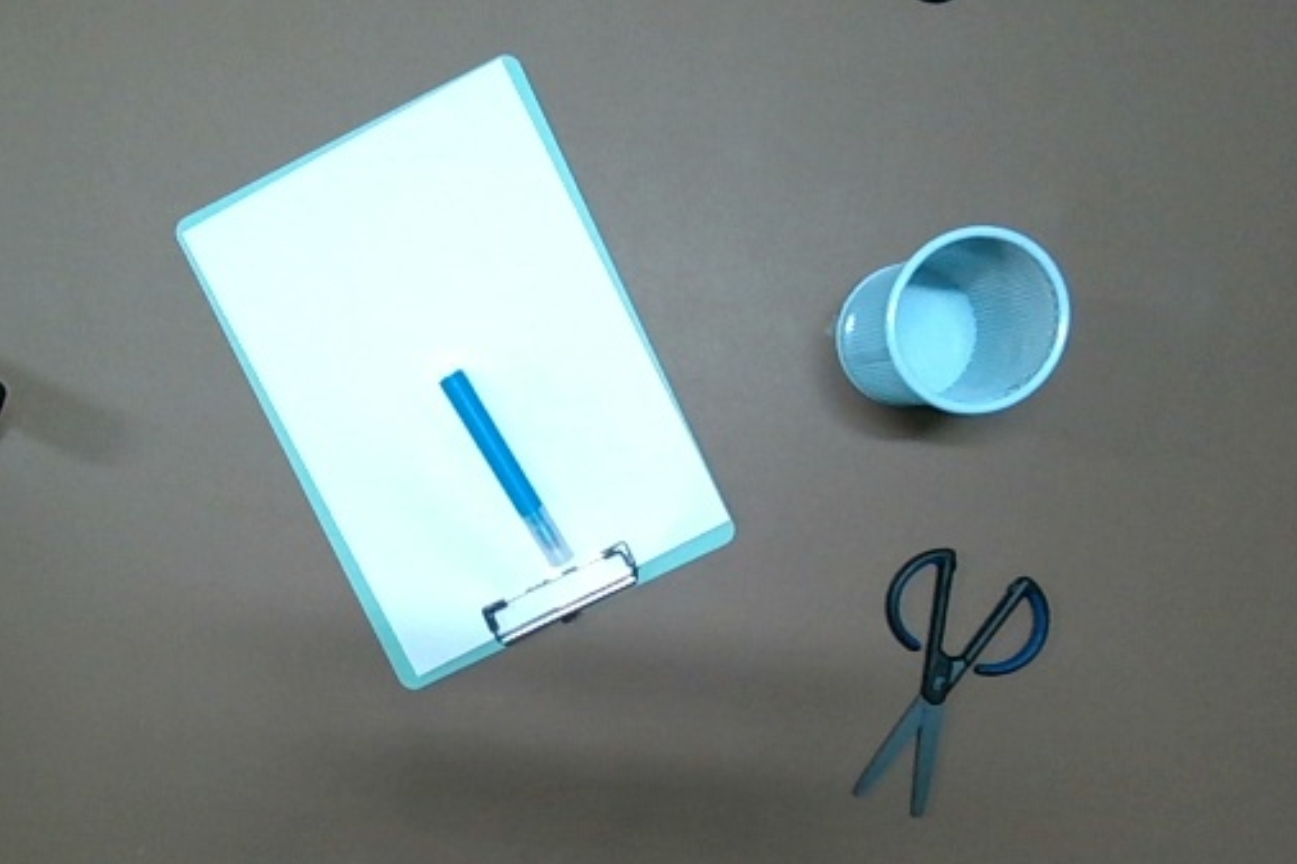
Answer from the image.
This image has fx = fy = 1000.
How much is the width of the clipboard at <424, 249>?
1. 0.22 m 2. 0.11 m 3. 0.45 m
1
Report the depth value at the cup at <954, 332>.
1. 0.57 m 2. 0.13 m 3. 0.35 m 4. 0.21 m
1
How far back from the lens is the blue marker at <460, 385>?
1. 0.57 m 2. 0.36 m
1
